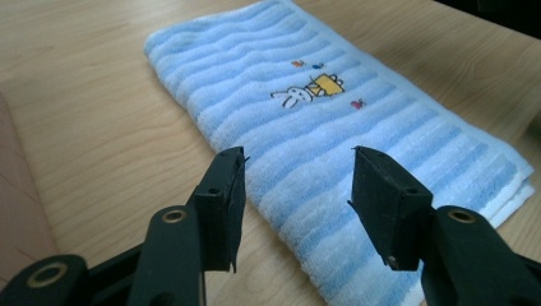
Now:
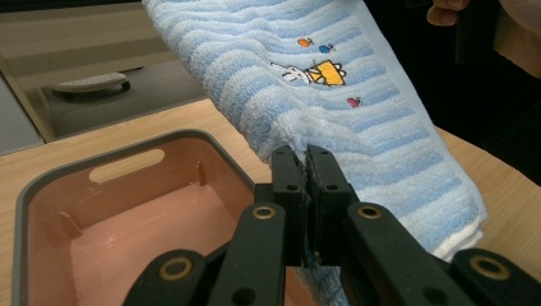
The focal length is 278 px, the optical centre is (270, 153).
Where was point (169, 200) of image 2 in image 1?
out of view
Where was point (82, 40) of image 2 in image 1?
out of view
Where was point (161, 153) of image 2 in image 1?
out of view
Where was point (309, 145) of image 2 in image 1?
moved
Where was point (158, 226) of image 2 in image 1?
out of view
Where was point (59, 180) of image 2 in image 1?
out of view
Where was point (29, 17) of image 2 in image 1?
out of view
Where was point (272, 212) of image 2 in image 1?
on the gripper
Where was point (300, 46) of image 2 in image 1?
moved
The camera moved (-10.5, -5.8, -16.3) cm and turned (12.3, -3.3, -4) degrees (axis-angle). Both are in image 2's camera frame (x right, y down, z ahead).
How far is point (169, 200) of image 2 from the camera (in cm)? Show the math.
Match in image 1: out of view, so can't triangulate
Depth: about 36.4 cm
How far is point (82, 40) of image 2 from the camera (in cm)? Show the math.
Match in image 1: out of view, so can't triangulate
Depth: about 116.5 cm
